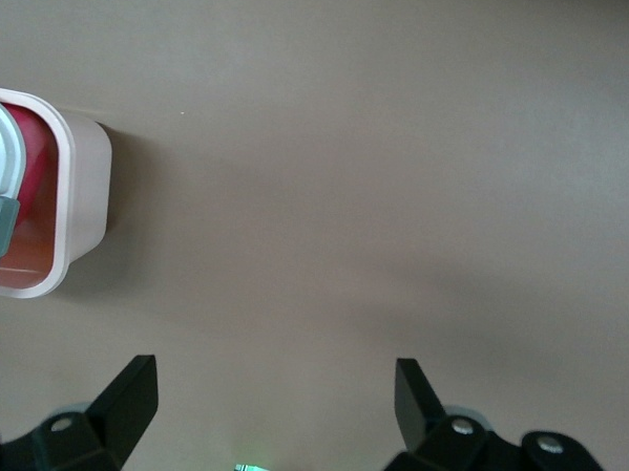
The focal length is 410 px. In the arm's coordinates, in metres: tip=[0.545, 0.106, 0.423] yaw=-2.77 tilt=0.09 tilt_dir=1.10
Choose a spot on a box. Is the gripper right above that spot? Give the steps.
Box: at (79, 197)
Spot straight below the gripper: (315, 211)
Offset right in the picture ≈ -0.274 m
Offset up in the picture ≈ 0.034 m
Picture right, in the arm's axes = (cos(yaw), sin(yaw)) = (cos(-2.77), sin(-2.77)) = (-0.932, -0.363)
Picture up, in the arm's axes = (-sin(yaw), cos(yaw)) = (0.363, -0.932)
Move = offset right × picture right + offset up × picture up = -0.274 × (-0.932, -0.363) + 0.034 × (0.363, -0.932) = (0.268, 0.068) m
New position = tip + move = (0.545, 0.106) + (0.268, 0.068) = (0.813, 0.174) m
Length of the move = √(0.268² + 0.068²) = 0.276 m
Lined up (within 0.02 m)? 0.276 ≥ 0.02, so no
